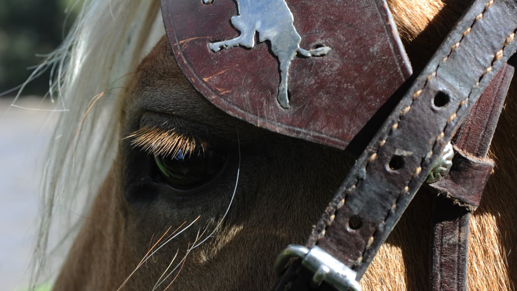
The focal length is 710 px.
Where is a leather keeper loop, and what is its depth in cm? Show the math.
Pixel: (465, 180)
Endpoints: (452, 200), (479, 158)
Apparent size = sqrt((479 - 452)^2 + (200 - 158)^2) = 50 px
Real size: about 2.3 cm
Depth = focal length * real size / apparent size = 710 * 2.3 / 50 = 32.7 cm
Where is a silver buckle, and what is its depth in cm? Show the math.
Pixel: (319, 267)
Endpoints: (280, 252), (361, 289)
Apparent size = sqrt((361 - 280)^2 + (289 - 252)^2) = 89 px
Real size: about 3.8 cm
Depth = focal length * real size / apparent size = 710 * 3.8 / 89 = 30.3 cm
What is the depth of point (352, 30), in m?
0.323
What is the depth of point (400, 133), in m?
0.305
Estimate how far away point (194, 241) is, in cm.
37.0
